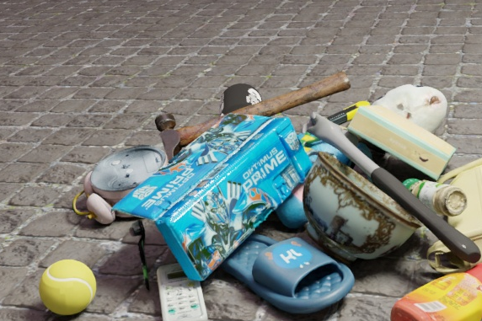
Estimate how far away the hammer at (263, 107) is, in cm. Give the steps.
Edges: (162, 143), (342, 72)
Physical size parallel to the image plane ≈ 32.3 cm
Size in the image = sqrt((342 - 162)^2 + (143 - 72)^2) = 193 px
Focal length ≈ 770 px
Distance = focal length * physical size / size in the image = 770 * 32.3 / 193 = 128.9 cm
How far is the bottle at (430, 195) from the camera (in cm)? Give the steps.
Edges: (403, 183), (466, 196)
Physical size parallel to the image plane ≈ 8.2 cm
Size in the image = sqrt((466 - 403)^2 + (196 - 183)^2) = 64 px
Distance = focal length * physical size / size in the image = 770 * 8.2 / 64 = 98.7 cm
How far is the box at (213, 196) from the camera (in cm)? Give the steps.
Edges: (165, 243), (290, 119)
Physical size parallel to the image plane ≈ 22.9 cm
Size in the image = sqrt((290 - 165)^2 + (243 - 119)^2) = 176 px
Distance = focal length * physical size / size in the image = 770 * 22.9 / 176 = 100.2 cm
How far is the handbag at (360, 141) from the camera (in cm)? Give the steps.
Edges: (342, 125), (378, 156)
Physical size parallel to the image plane ≈ 7.4 cm
Size in the image = sqrt((378 - 342)^2 + (156 - 125)^2) = 48 px
Distance = focal length * physical size / size in the image = 770 * 7.4 / 48 = 118.7 cm
